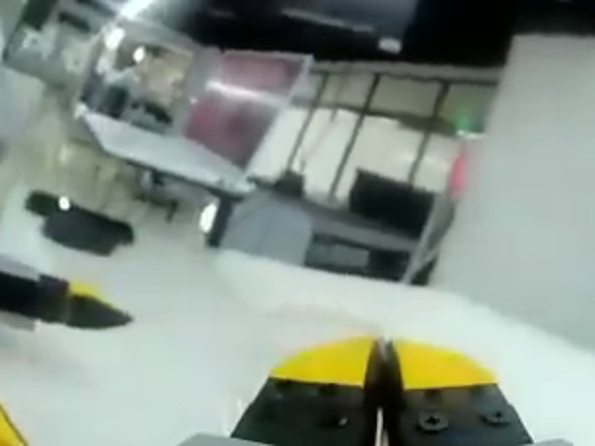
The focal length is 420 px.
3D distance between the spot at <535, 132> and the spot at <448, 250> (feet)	3.4
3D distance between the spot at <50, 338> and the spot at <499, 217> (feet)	9.0
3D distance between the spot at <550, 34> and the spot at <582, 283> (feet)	6.1
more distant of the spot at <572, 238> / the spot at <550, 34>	spot at <550, 34>
